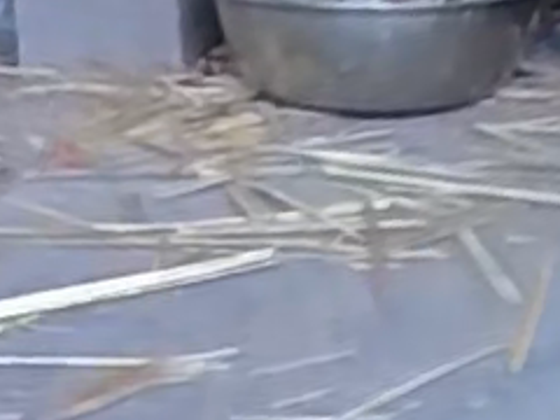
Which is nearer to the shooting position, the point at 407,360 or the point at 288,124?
the point at 407,360

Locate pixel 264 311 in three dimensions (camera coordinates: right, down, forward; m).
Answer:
(-0.010, 0.071, 1.000)

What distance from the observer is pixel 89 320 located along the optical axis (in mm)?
1029

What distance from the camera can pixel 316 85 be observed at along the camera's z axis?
1.423 m

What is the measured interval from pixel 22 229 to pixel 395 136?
34.8cm

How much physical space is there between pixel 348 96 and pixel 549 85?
0.207 metres

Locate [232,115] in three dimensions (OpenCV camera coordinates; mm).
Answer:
(-47, -92, 1391)

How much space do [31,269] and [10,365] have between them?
0.139 meters

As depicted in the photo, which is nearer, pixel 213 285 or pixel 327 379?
pixel 327 379

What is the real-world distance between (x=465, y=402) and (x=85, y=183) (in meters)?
0.494

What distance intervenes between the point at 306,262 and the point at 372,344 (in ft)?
0.406

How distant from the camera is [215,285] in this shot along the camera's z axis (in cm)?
105.1

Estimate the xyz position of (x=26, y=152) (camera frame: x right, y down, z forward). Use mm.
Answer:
(-229, -52, 1304)

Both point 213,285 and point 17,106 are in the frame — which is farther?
point 17,106

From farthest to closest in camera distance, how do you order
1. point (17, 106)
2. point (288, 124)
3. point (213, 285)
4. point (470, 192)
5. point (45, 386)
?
point (17, 106) > point (288, 124) > point (470, 192) > point (213, 285) > point (45, 386)

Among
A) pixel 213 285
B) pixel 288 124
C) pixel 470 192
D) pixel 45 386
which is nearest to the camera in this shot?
pixel 45 386

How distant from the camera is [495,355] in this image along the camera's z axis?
0.937 meters

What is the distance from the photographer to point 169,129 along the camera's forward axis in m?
1.404

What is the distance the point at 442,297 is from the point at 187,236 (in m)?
0.221

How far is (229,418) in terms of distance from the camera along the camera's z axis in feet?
2.914

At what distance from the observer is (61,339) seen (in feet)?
3.282

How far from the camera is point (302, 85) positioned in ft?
4.642

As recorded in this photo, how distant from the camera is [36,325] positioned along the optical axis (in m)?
1.018
